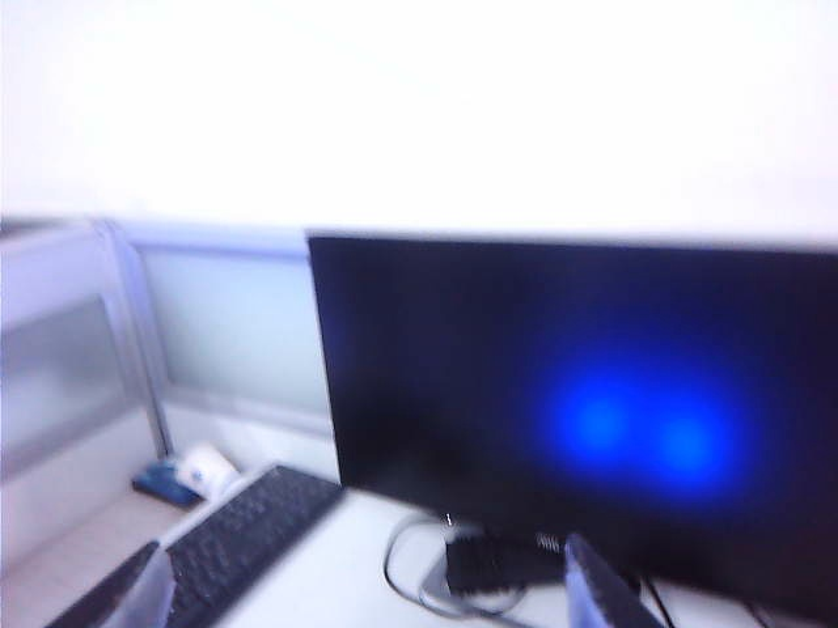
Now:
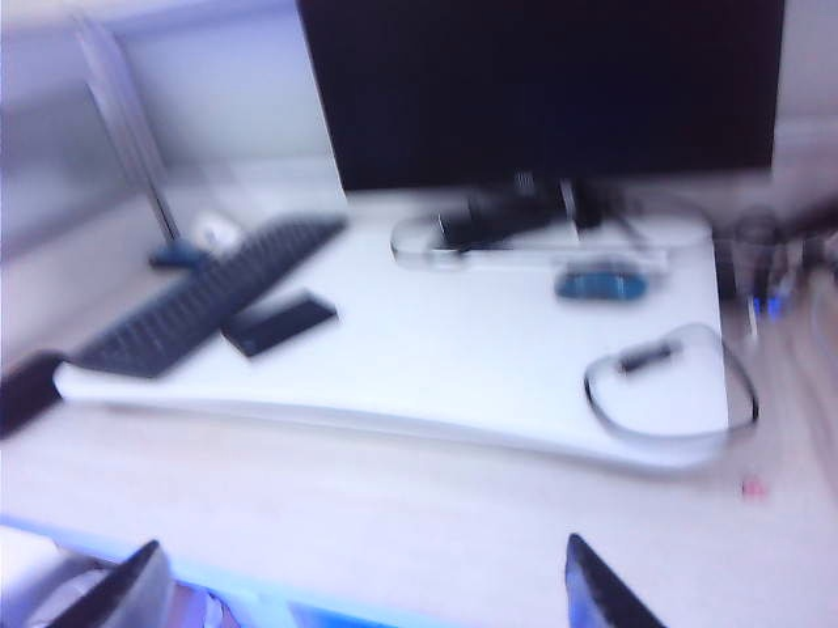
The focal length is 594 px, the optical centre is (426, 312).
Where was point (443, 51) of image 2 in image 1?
[467, 388]
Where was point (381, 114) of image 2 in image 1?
[392, 425]
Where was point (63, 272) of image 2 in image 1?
[27, 508]
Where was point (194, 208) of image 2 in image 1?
[190, 436]
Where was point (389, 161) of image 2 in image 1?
[395, 472]
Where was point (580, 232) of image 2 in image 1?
hidden
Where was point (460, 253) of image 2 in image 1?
[462, 600]
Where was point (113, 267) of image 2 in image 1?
[87, 494]
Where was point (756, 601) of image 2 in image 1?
out of view
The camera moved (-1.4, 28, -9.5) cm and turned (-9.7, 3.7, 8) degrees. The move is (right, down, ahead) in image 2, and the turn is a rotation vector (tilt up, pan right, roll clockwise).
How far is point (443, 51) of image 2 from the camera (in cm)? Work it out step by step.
Match in image 1: (467, 388)
Lens distortion: small
With the camera's turn undone = (467, 388) rotated by (9.7, -3.7, -8) degrees = (432, 284)
Parallax in y = 284 − 51 = 233 px
Pixels from centre = 284 − 312 = -28 px
Depth = (focal length × move down − pixels from centre × move ahead) ÷ parallax = (594 × 28 − (-28) × (-9.5)) ÷ 233 = (16632 − 266) ÷ 233 = 16366 ÷ 233 = 70.2 cm
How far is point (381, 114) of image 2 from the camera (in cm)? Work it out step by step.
Match in image 1: (392, 425)
Lens distortion: small
With the camera's turn undone = (392, 425) rotated by (9.7, -3.7, -8) degrees = (363, 330)
Parallax in y = 330 − 114 = 216 px
Pixels from centre = 330 − 312 = 18 px
Depth = (focal length × move down − pixels from centre × move ahead) ÷ parallax = (594 × 28 − 18 × (-9.5)) ÷ 216 = (16632 − (-171)) ÷ 216 = 16803 ÷ 216 = 77.8 cm
